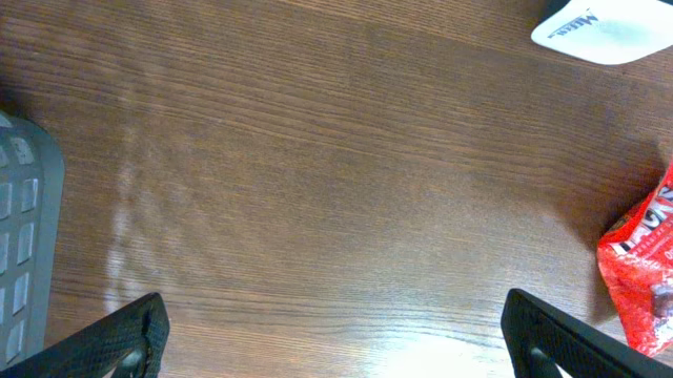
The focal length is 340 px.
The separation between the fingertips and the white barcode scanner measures 292 millimetres.
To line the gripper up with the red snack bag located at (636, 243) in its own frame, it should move 262 millimetres to the right and 100 millimetres down.
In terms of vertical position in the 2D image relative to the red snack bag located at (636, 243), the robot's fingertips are further down.
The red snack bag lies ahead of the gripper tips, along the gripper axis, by 175 millimetres.
